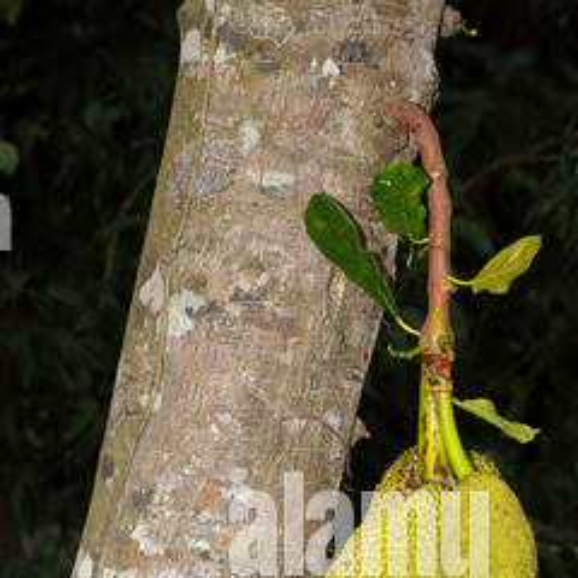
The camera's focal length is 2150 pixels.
The longest measurement of the fruit stalk is around 0.33 metres.
The distance from the camera to the fruit stalk comes out to 1.90 metres.
The 3D distance between the green leaf at column 348, row 249 and the fruit stalk at column 437, row 316 comes to 0.11 metres.
In real life, the green leaf at column 348, row 249 is about 0.12 metres long.
